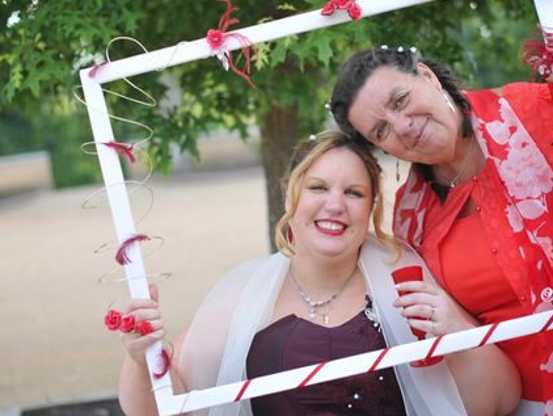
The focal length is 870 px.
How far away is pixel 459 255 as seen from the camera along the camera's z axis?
264 cm

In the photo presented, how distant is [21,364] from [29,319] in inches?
58.2

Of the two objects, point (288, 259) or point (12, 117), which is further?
point (12, 117)

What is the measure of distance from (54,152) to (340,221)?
18.8 metres

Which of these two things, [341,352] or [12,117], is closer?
[341,352]

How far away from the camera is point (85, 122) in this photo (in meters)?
5.55

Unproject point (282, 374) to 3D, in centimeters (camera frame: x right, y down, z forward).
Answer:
(2, 45, 237)

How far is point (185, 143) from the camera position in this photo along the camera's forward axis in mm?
4174

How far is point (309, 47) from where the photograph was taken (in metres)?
3.12

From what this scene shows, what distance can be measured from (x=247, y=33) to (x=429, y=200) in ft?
2.71

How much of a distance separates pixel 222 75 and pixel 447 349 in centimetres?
204

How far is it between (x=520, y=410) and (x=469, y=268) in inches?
20.5

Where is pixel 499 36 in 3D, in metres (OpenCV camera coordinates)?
(1.42, -1.09, 5.46)

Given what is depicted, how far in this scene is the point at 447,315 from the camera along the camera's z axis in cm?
243

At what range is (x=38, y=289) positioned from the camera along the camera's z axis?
1003 centimetres

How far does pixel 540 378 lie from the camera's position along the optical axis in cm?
263

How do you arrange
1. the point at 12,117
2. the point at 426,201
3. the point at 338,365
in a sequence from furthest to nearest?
the point at 12,117 → the point at 426,201 → the point at 338,365

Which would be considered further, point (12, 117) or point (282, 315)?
point (12, 117)

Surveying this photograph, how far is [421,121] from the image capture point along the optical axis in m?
2.53

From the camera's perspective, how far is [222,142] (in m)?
21.3

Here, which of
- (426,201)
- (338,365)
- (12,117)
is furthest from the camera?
(12,117)

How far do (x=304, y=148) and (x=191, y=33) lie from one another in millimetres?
1442

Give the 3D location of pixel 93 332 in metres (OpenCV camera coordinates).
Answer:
(-1.69, 1.15, 8.10)
